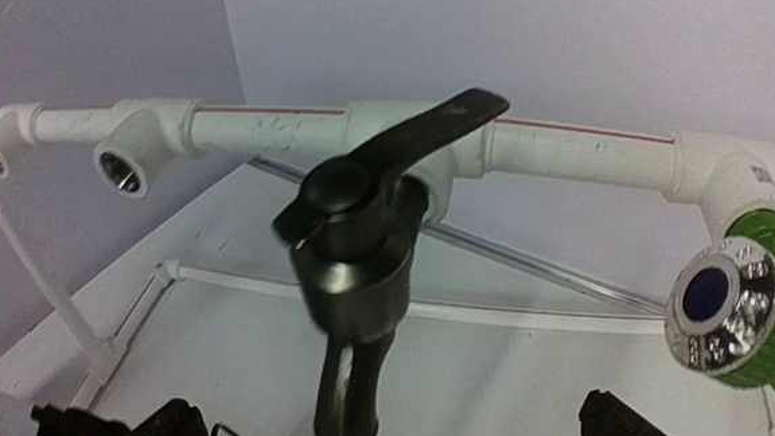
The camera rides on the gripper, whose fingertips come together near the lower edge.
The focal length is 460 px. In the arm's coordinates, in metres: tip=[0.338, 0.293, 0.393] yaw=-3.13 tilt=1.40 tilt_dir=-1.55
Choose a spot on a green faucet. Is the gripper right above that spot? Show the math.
Green faucet: at (739, 322)
Where the gripper would land: below the image
Gap right in the image ≈ 0.086 m
Gap up in the image ≈ 0.009 m
Image right, in the arm's axes = (cos(yaw), sin(yaw)) = (cos(-3.13), sin(-3.13)) = (-1.000, -0.012)
Image up, in the arm's axes = (-sin(yaw), cos(yaw)) = (0.012, -1.000)
Move = gap right × image right + gap up × image up = 0.086 × (-1.000, -0.012) + 0.009 × (0.012, -1.000) = (-0.086, -0.010) m
New position = tip + move = (0.338, 0.293) + (-0.086, -0.010) = (0.252, 0.283) m
Length of the move = √((-0.086)² + (-0.010)²) = 0.087 m
Lined up (within 0.02 m)? 0.087 ≥ 0.02, so no
